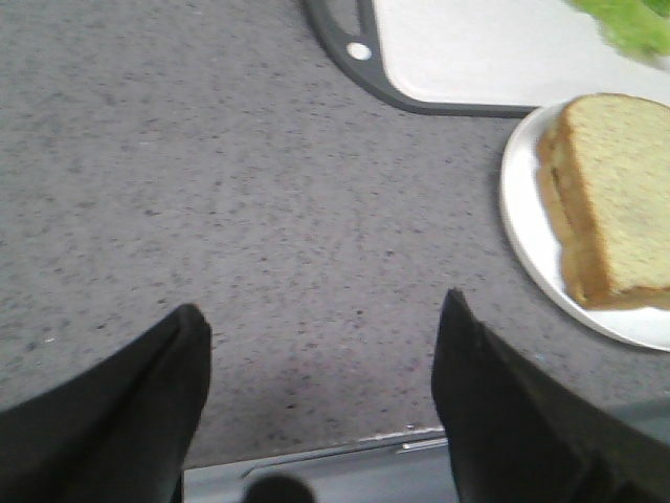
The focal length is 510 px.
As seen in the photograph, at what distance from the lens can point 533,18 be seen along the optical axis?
420 mm

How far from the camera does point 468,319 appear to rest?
10.7 cm

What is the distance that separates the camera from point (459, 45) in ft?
1.266

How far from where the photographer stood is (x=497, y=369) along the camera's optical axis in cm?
9.1

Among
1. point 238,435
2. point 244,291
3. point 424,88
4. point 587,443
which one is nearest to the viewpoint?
point 587,443

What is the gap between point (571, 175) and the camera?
30.5 cm

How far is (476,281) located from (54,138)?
0.827 feet

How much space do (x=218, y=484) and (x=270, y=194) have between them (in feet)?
0.496

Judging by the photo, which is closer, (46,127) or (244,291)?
(244,291)

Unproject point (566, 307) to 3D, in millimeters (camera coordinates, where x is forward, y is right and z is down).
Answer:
(288, 129, 44)

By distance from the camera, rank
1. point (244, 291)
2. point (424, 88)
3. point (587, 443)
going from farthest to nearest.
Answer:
point (424, 88) → point (244, 291) → point (587, 443)

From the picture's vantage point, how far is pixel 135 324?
9.84 inches

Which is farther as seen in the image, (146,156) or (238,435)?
(146,156)

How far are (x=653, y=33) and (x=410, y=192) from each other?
0.259m

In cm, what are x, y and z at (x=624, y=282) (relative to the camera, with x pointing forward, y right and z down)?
(27.7, 15.5, 2.9)

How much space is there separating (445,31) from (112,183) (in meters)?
0.263

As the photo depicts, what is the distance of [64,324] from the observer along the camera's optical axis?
243mm

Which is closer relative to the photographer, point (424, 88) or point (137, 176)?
point (137, 176)

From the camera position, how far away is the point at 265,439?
23.8 centimetres

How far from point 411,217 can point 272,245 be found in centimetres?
8.7

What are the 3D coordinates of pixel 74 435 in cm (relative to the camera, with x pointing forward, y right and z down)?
(6.6, -3.3, 2.6)

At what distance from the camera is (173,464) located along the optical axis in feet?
0.320

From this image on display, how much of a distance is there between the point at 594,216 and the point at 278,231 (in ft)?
0.578
